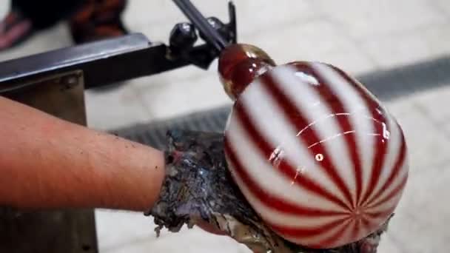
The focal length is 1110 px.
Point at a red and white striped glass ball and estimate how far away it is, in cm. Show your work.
Pixel: (315, 154)
Opposite edges: (253, 81), (379, 227)
Apparent size = √((379 - 253)² + (227 - 81)²) = 193 px
Physical size ≈ 18.0 cm
Distance from the camera = focal length · physical size / apparent size = 1110 · 18.0 / 193 = 103.5 cm
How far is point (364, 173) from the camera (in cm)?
101.3
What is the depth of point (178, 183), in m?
1.137
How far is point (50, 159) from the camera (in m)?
1.088
